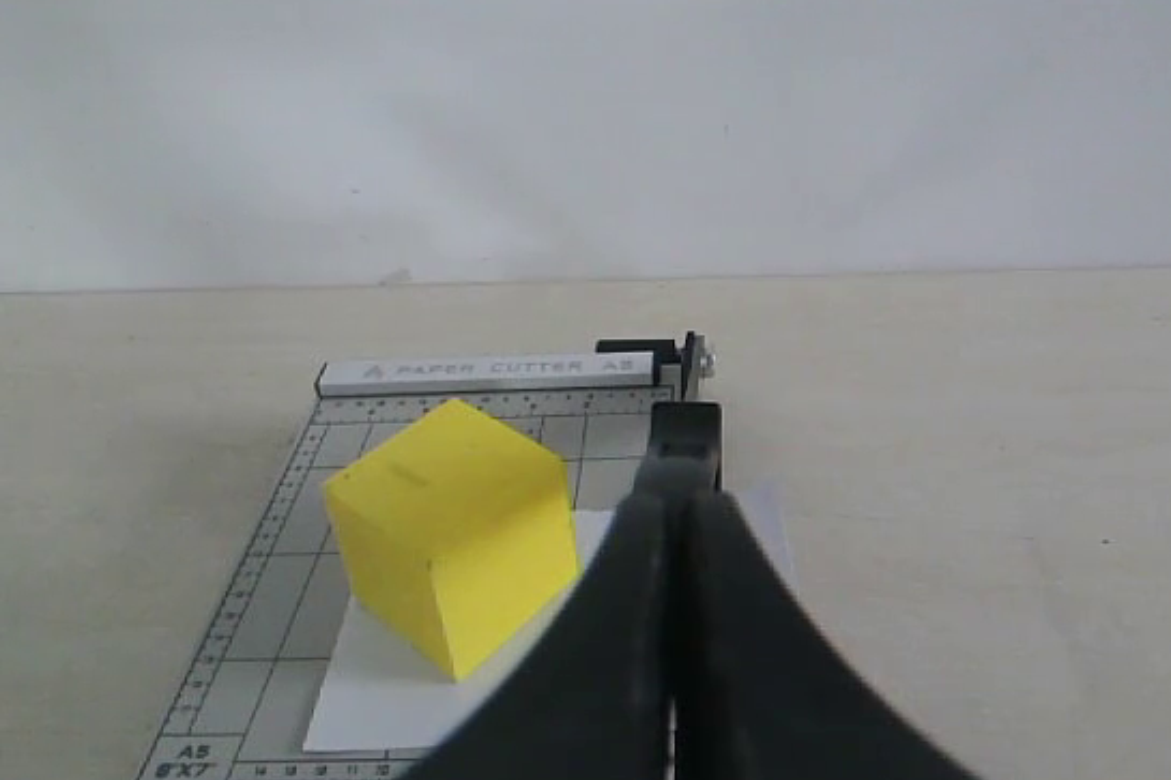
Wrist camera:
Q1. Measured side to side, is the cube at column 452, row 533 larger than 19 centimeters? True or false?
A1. False.

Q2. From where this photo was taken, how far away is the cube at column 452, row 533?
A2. About 35.2 centimeters.

